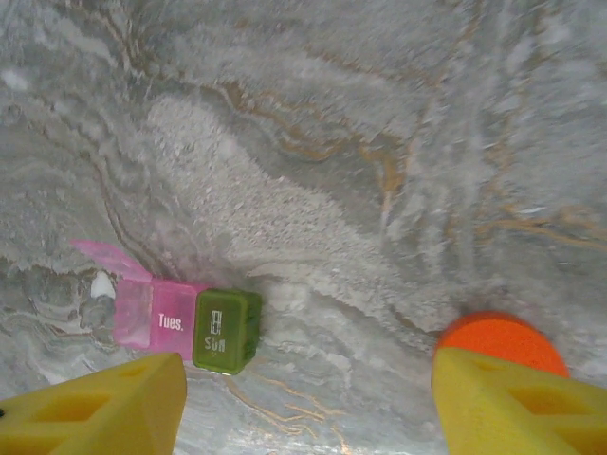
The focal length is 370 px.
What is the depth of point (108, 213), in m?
0.246
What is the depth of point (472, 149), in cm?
17.3
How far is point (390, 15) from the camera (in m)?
0.188
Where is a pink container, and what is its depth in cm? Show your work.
Pixel: (155, 317)
Edges: (114, 339), (143, 268)
Size in the image = √((143 - 114)² + (339 - 268)²) = 77 px
True size ≈ 4.6 cm
Depth = focal length × true size / size in the image = 370 × 4.6 / 77 = 22.1 cm
